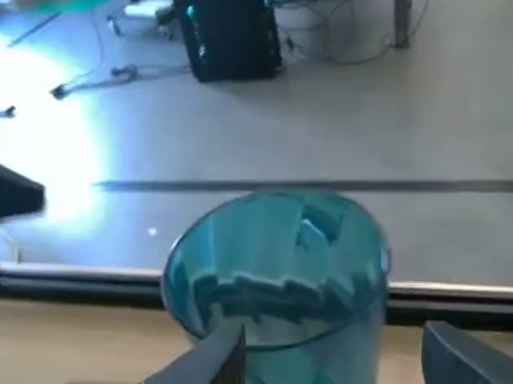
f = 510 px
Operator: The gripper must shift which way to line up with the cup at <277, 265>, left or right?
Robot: left
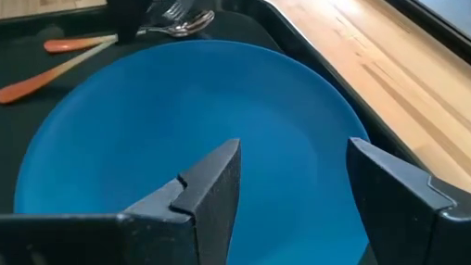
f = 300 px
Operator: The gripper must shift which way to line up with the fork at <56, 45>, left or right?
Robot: left
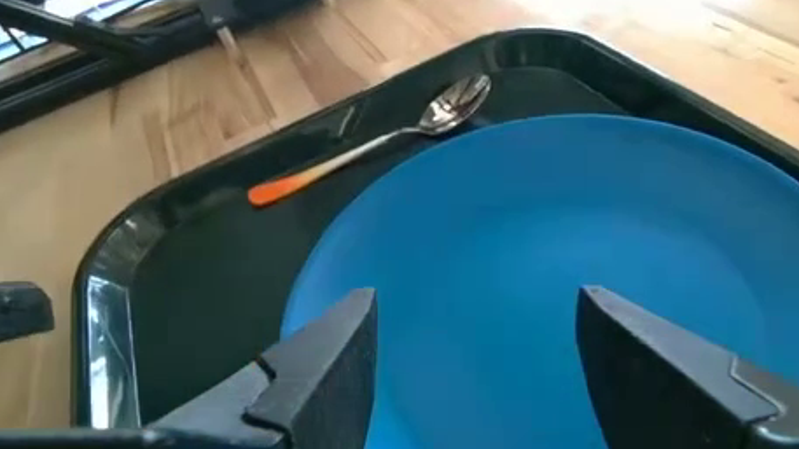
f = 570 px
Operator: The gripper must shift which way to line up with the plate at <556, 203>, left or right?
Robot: right
